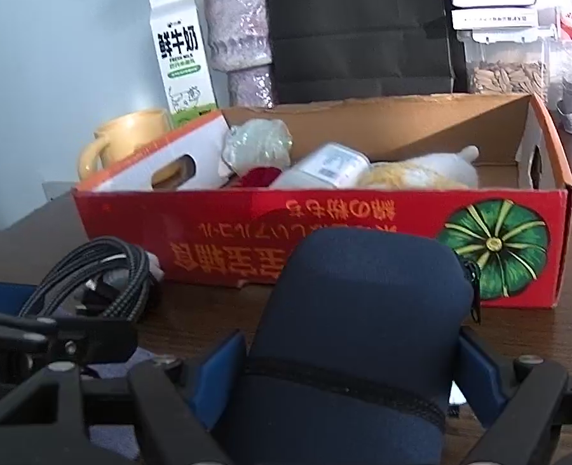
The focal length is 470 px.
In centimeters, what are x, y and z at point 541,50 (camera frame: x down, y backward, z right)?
(-21.4, -46.2, 29.1)

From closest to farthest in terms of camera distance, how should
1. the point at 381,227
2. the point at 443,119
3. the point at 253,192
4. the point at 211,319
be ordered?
1. the point at 381,227
2. the point at 253,192
3. the point at 211,319
4. the point at 443,119

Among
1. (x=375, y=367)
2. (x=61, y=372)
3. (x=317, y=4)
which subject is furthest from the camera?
(x=317, y=4)

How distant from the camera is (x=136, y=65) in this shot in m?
0.938

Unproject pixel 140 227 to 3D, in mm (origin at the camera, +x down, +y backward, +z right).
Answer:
(-3, -312, -99)

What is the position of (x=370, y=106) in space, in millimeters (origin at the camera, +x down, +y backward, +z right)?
(-121, -437, 80)

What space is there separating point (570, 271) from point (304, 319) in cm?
20.7

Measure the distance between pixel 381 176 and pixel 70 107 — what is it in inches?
42.72

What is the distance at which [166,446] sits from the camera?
0.064 metres

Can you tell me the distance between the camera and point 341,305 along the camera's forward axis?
5.15 inches

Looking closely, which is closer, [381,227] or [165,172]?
[381,227]

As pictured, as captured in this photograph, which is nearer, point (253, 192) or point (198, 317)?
point (253, 192)

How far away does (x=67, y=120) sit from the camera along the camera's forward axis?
1147mm

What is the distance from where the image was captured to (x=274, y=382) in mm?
114

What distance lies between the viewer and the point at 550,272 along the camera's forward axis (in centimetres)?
21.3

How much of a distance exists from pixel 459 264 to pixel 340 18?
1.732 ft

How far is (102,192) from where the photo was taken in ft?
1.025

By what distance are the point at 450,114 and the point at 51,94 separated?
3.650ft

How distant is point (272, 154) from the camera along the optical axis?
0.453 meters

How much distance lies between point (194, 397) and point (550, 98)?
579 millimetres

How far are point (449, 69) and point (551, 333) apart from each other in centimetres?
41.5

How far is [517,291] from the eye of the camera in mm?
226

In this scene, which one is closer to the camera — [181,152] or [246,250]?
[246,250]
